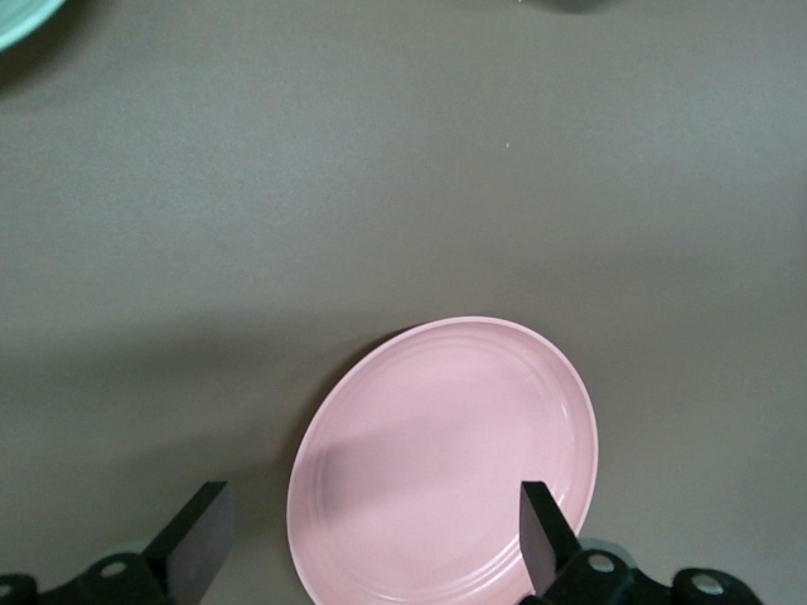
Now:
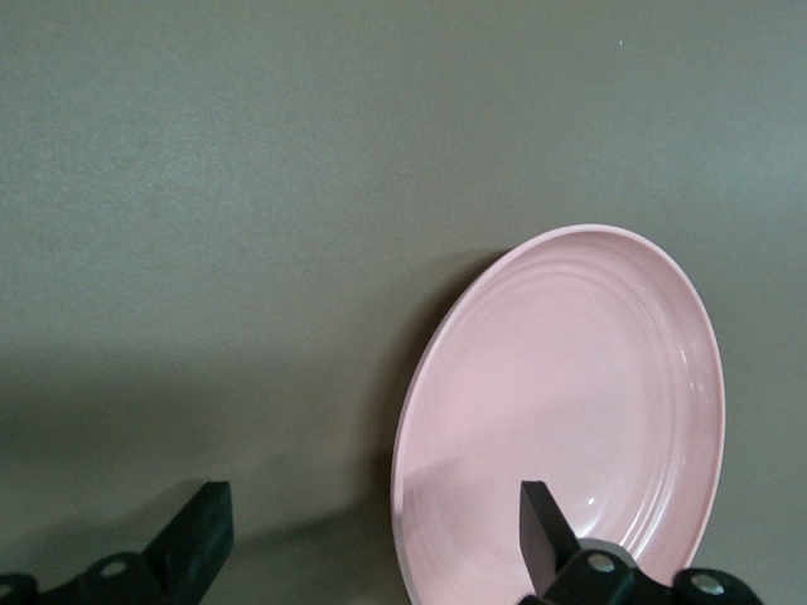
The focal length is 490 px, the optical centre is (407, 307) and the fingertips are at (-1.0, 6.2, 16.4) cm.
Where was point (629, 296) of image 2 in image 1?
[516, 367]
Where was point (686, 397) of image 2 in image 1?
[566, 443]
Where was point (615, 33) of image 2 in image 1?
[503, 135]
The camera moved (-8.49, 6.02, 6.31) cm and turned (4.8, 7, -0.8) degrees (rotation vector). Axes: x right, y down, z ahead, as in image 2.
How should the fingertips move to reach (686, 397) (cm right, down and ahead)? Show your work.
In image 1: (566, 443)
Lens distortion: small
Without the rotation = (566, 443) rotated by (-4.8, -7, 0.8) degrees = (503, 485)
Shift in x = 503 - 686 = -183 px
Pixels from centre = 503 - 407 = 96 px
Depth = (focal length × move right - pixels from centre × move ahead) / shift = (490 × (-8.49) - 96 × 6.31) / (-183) = (-4160.1 - 605.76) / (-183) = -4765.86 / (-183) = 26.0 cm
Right of the camera = (x - centre x) × depth / focal length = (686 - 407) × 26.0 / 490 = 14.8 cm
Down from the camera = (y - centre y) × depth / focal length = (397 - 307) × 26.0 / 490 = 4.8 cm
From the fingertips = (right, down, depth) - fingertips = (14.8, 4.8, 26.0) - (-1.0, 6.2, 16.4) = (15.8, -1.4, 9.6) cm
Would closing now pinch that exact spot? no
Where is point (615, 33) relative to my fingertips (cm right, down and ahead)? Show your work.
In image 1: (503, 135)
Lens distortion: small
Without the rotation = (503, 135) rotated by (-4.8, -7, 0.8) degrees = (442, 183)
Shift in x = 442 - 615 = -173 px
Pixels from centre = 442 - 407 = 35 px
Depth = (focal length × move right - pixels from centre × move ahead) / shift = (490 × (-8.49) - 35 × 6.31) / (-173) = (-4160.1 - 220.85) / (-173) = -4380.95 / (-173) = 25.3 cm
Right of the camera ≈ 10.9 cm
Down from the camera ≈ -14.3 cm
From the fingertips = (right, down, depth) - fingertips = (10.9, -14.3, 25.3) - (-1.0, 6.2, 16.4) = (11.9, -20.5, 8.9) cm
Would closing now pinch that exact spot? no
